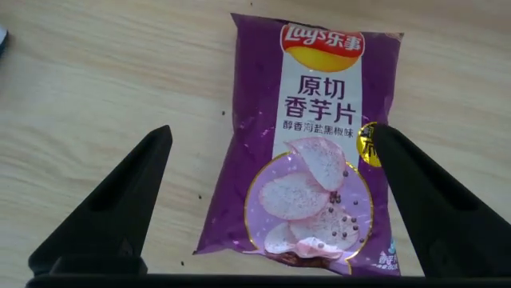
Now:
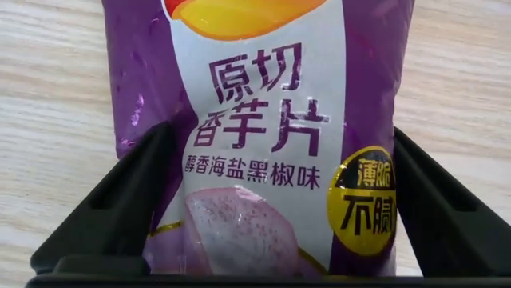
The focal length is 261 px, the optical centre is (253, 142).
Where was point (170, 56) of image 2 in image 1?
[280, 67]
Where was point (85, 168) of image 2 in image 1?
[202, 134]
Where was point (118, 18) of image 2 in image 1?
[251, 50]
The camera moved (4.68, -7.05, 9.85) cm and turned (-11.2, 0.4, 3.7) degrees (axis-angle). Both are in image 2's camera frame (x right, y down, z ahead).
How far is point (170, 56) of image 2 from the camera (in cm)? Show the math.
In image 1: (280, 67)
Lens distortion: small
With the camera's turn undone = (280, 67) rotated by (11.2, -0.4, -3.7) degrees = (273, 6)
Shift in x = 273 − 170 = 103 px
Pixels from centre = 273 − 253 = 20 px
Depth = (focal length × move right − pixels from centre × move ahead) ÷ shift = (261 × 4.68 − 20 × 9.85) ÷ 103 = (1221.48 − 197) ÷ 103 = 1024.48 ÷ 103 = 9.9 cm
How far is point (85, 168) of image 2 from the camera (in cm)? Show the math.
In image 1: (202, 134)
Lens distortion: small
With the camera's turn undone = (202, 134) rotated by (11.2, -0.4, -3.7) degrees = (197, 85)
Shift in x = 197 − 85 = 112 px
Pixels from centre = 197 − 253 = -56 px
Depth = (focal length × move right − pixels from centre × move ahead) ÷ shift = (261 × 4.68 − (-56) × 9.85) ÷ 112 = (1221.48 − (-551.6)) ÷ 112 = 1773.08 ÷ 112 = 15.8 cm
